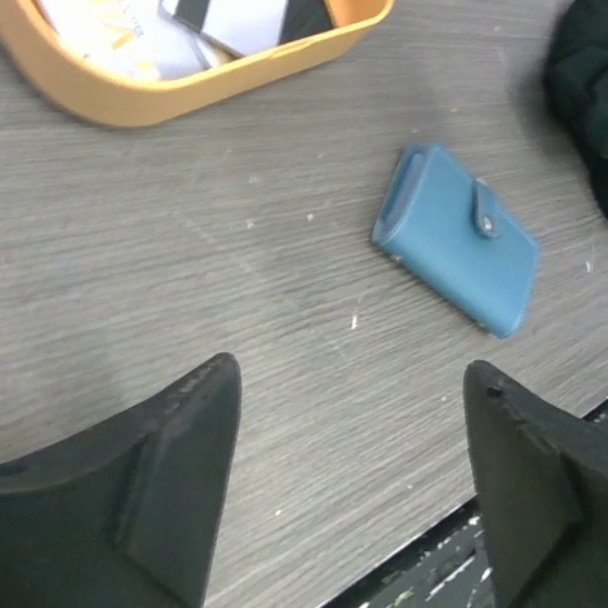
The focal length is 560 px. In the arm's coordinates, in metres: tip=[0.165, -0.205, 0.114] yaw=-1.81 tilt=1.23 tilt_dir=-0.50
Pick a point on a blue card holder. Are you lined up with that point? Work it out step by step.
Blue card holder: at (448, 230)
Spot straight below the gripper: (201, 400)
Error right in the image ≈ 0.123 m
Error up in the image ≈ 0.097 m
Image right, in the arm's axes = (cos(yaw), sin(yaw)) = (cos(-1.81), sin(-1.81)) = (-0.237, -0.972)
Image up, in the arm's axes = (-sin(yaw), cos(yaw)) = (0.972, -0.237)
Move = error right × image right + error up × image up = 0.123 × (-0.237, -0.972) + 0.097 × (0.972, -0.237) = (0.065, -0.143) m
Target = tip + move = (0.165, -0.205) + (0.065, -0.143) = (0.230, -0.348) m
Distance to move = √(0.065² + (-0.143)²) = 0.157 m
Lined up (within 0.02 m)? 0.157 ≥ 0.02, so no
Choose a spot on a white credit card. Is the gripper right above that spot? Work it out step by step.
White credit card: at (239, 14)
Spot straight below the gripper: (201, 400)
Error right in the image ≈ -0.006 m, after correcting for the viewing angle (in raw pixels, the point is right of the landing spot)
Error up in the image ≈ 0.172 m
Image right, in the arm's axes = (cos(yaw), sin(yaw)) = (cos(-1.81), sin(-1.81)) = (-0.237, -0.972)
Image up, in the arm's axes = (-sin(yaw), cos(yaw)) = (0.972, -0.237)
Move = error right × image right + error up × image up = -0.006 × (-0.237, -0.972) + 0.172 × (0.972, -0.237) = (0.169, -0.035) m
Target = tip + move = (0.165, -0.205) + (0.169, -0.035) = (0.334, -0.240) m
Distance to move = √(0.169² + (-0.035)²) = 0.173 m
Lined up (within 0.02 m)? 0.173 ≥ 0.02, so no
